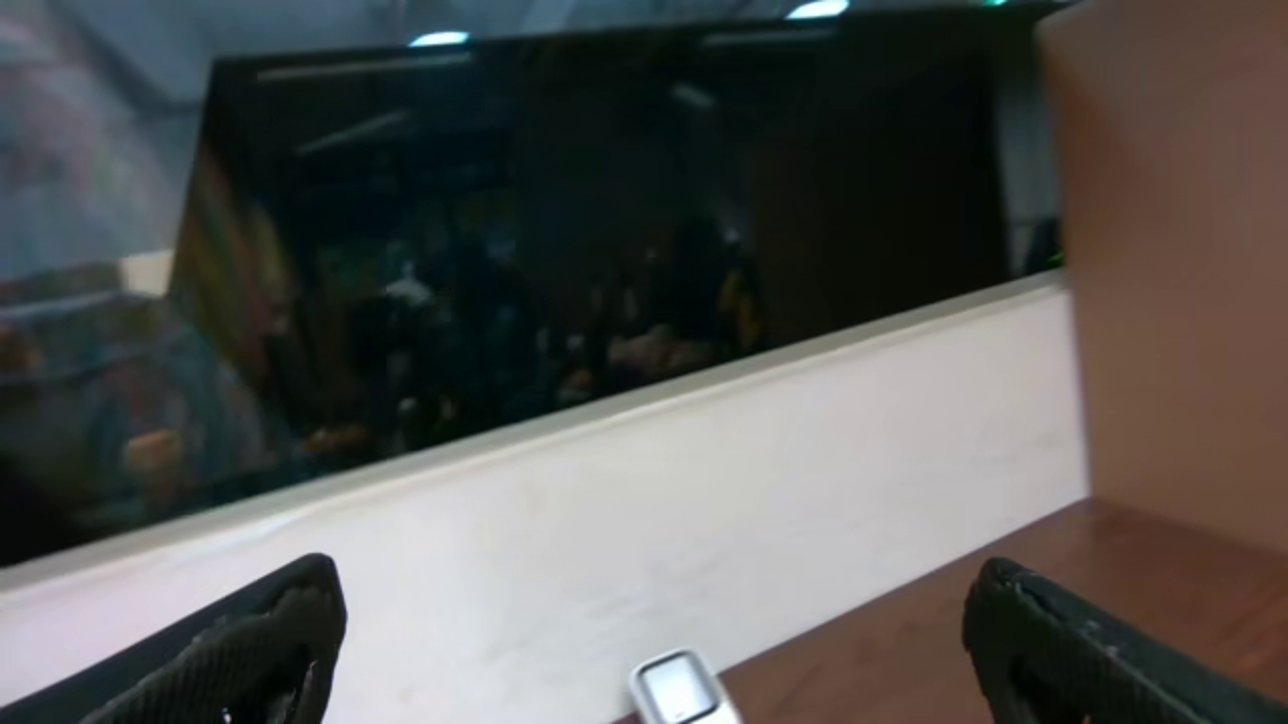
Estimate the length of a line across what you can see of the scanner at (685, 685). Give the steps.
True size ≈ 10.1 cm
Edge pixels: (628, 685), (721, 685)
Apparent size = 721 − 628 = 93 px
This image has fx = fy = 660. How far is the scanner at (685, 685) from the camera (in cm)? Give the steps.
Depth = focal length × true size ÷ apparent size = 660 × 10.1 ÷ 93 = 71.7 cm
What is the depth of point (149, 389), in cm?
63.7
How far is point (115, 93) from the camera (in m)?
0.616
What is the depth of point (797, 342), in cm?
92.3
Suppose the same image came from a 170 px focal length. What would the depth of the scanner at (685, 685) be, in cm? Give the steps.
Depth = focal length × true size ÷ apparent size = 170 × 10.1 ÷ 93 = 18.5 cm
